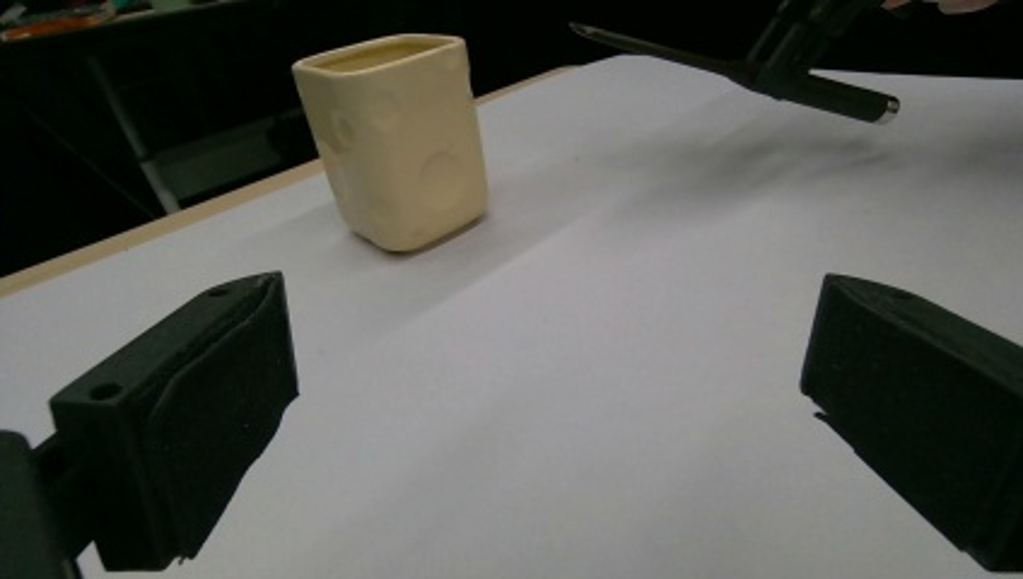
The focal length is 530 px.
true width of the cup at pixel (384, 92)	96 millimetres
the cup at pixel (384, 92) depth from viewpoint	268 millimetres
